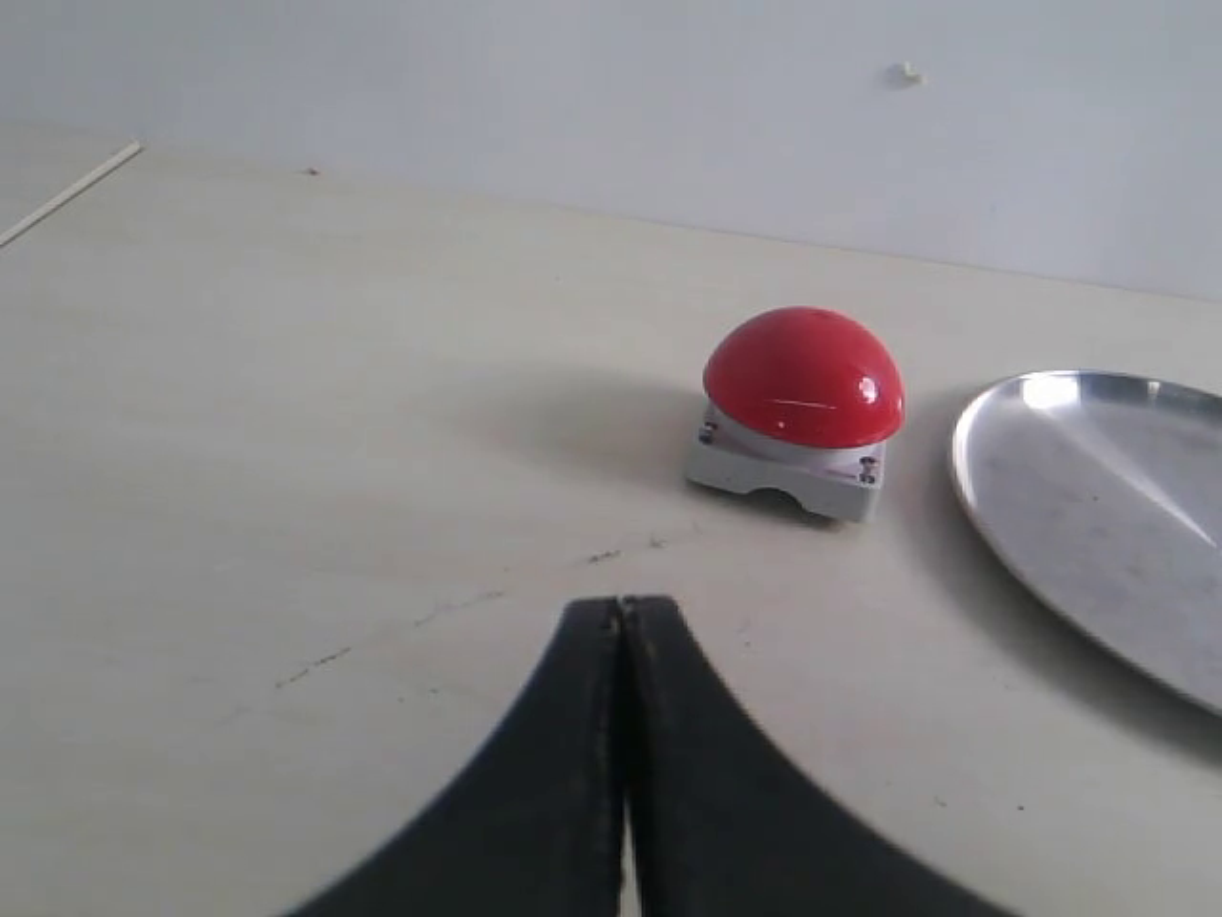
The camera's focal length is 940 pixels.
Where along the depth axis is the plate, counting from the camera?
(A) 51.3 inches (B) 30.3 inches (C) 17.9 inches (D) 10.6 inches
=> C
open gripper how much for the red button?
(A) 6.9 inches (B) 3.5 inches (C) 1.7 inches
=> B
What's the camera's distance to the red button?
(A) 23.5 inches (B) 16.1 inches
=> B
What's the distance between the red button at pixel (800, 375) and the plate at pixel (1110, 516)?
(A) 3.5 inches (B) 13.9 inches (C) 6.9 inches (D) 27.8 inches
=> C
